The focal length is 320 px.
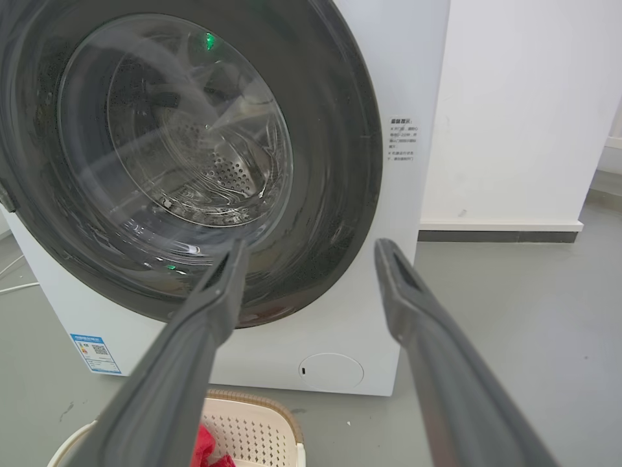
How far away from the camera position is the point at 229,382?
611 mm

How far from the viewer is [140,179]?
1.554 ft

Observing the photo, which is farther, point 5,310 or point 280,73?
point 5,310

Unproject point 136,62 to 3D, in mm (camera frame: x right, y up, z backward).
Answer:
(-210, 206, -374)

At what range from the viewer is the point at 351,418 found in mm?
573

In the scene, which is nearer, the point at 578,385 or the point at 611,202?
the point at 578,385

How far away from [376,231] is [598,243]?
99.2cm

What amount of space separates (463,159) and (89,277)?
3.064 ft

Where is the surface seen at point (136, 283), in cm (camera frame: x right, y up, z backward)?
(-26.2, -7.4, -47.3)

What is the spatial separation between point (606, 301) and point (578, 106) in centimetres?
49.9

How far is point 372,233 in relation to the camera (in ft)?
1.367

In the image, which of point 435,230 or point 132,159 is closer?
point 132,159

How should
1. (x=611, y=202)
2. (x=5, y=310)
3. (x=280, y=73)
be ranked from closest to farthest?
(x=280, y=73)
(x=5, y=310)
(x=611, y=202)

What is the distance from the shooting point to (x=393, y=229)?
411 millimetres

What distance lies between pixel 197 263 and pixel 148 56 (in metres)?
0.270

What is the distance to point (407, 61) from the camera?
32.1 cm

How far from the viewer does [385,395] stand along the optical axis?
578mm

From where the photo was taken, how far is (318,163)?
0.348 m

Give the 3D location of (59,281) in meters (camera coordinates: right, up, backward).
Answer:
(-0.427, -0.081, -0.526)

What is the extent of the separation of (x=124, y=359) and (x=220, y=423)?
0.258 metres

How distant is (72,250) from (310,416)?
0.478 m

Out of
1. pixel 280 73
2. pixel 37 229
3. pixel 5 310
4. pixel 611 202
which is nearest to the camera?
pixel 280 73

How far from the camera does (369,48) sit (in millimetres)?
319
